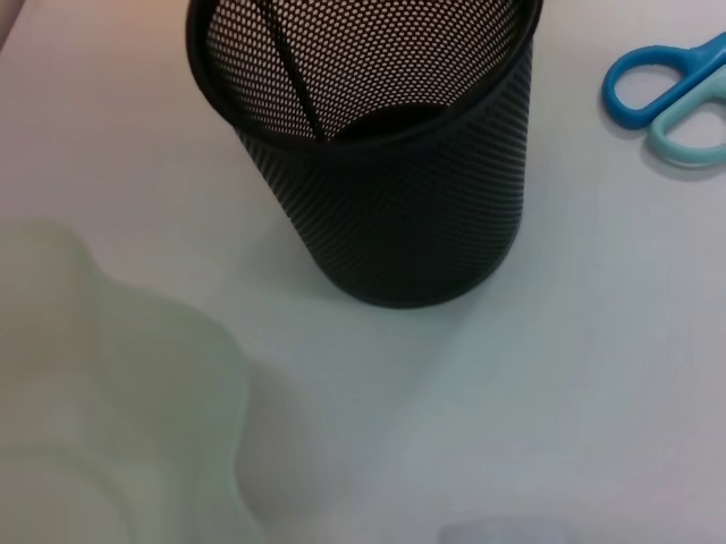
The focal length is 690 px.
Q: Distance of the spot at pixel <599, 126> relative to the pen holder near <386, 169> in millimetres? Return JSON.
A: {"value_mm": 128}
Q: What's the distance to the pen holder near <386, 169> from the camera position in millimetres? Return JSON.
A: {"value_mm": 157}
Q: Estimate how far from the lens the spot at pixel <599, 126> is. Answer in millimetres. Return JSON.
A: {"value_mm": 251}
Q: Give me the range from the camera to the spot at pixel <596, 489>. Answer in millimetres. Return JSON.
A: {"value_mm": 206}
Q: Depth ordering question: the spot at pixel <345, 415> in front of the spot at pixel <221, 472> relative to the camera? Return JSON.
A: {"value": false}
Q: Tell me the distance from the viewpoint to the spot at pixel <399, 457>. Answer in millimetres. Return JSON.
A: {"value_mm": 221}
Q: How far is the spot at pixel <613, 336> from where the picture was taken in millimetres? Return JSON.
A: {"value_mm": 222}
